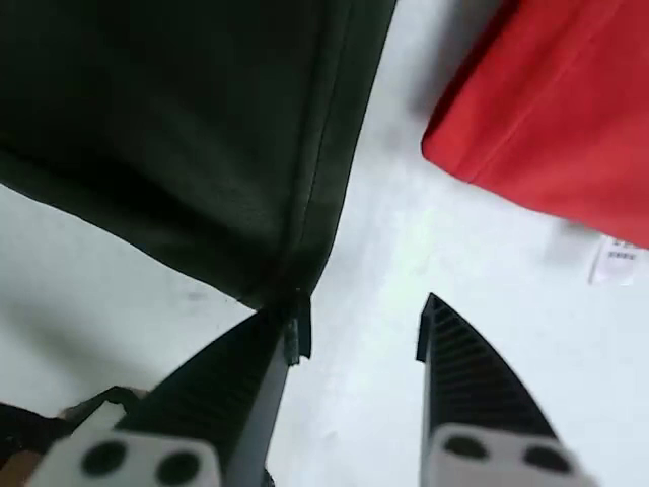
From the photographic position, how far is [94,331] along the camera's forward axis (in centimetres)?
21.7

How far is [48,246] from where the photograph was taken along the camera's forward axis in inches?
7.50

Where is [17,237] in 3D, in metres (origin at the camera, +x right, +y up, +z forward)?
(-0.132, 0.002, 0.190)

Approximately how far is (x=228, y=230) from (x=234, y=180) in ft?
0.066

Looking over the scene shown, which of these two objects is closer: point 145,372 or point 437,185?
point 437,185

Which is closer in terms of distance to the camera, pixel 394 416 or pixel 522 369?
pixel 522 369

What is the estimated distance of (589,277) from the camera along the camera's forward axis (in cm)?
16.2

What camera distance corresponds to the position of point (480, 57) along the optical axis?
11.0cm

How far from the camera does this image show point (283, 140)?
143 millimetres

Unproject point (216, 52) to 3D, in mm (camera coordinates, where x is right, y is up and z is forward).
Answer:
(-34, 55, 131)

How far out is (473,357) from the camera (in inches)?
4.13

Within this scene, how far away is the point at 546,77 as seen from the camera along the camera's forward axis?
10.5cm

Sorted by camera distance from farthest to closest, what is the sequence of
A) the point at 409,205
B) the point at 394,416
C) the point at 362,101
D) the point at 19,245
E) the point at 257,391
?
the point at 394,416
the point at 19,245
the point at 409,205
the point at 362,101
the point at 257,391

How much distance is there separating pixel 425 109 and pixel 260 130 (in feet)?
0.167

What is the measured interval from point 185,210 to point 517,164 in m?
0.109

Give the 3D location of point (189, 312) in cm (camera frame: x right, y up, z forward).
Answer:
(-6.4, -3.0, 20.1)

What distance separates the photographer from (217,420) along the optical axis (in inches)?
3.37

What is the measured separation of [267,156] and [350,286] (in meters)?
0.062

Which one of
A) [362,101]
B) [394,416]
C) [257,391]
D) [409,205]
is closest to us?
[257,391]

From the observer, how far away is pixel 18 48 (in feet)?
0.460

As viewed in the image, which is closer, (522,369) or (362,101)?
(362,101)

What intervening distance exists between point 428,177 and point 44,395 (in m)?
0.246

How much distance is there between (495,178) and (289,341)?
2.85 inches
